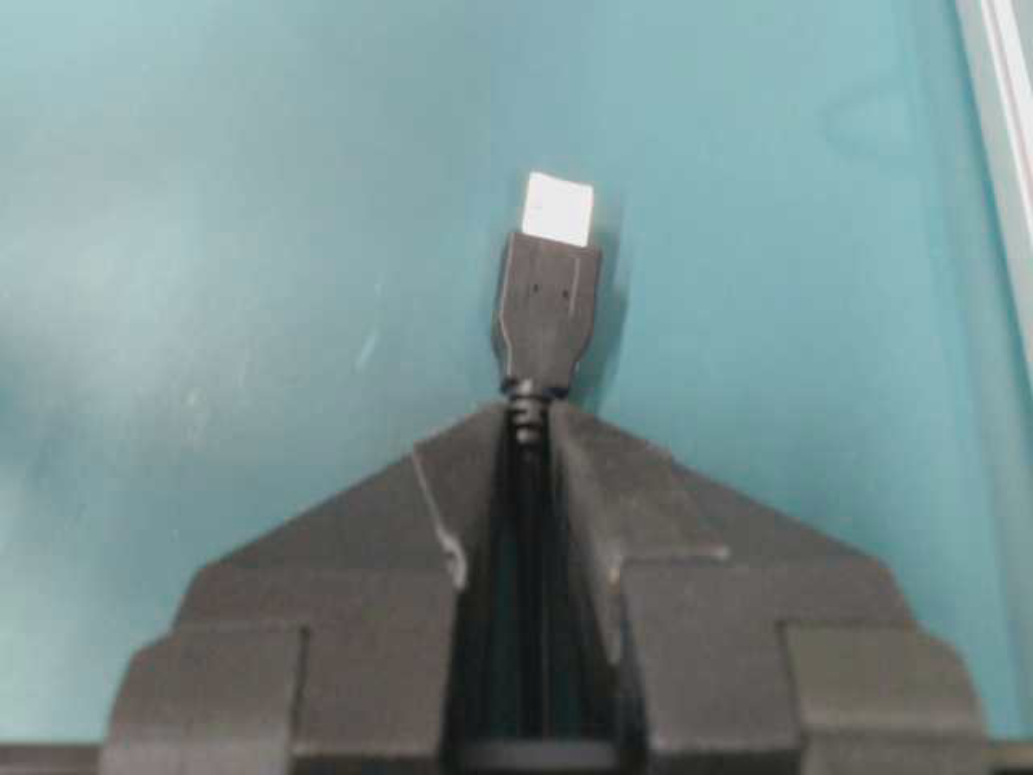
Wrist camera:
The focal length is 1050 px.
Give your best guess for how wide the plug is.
Roughly 1.5 centimetres.
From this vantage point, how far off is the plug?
Its depth is about 16.3 centimetres.
